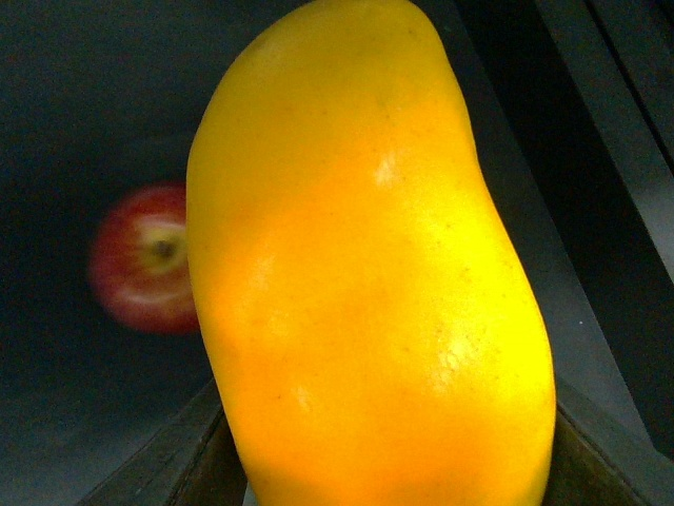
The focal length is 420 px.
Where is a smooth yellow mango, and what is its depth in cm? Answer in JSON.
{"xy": [369, 274], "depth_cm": 6.3}
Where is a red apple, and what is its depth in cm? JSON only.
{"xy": [142, 258], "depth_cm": 18.8}
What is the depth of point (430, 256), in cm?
6.3
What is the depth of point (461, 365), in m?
0.062
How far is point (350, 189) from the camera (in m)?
0.064
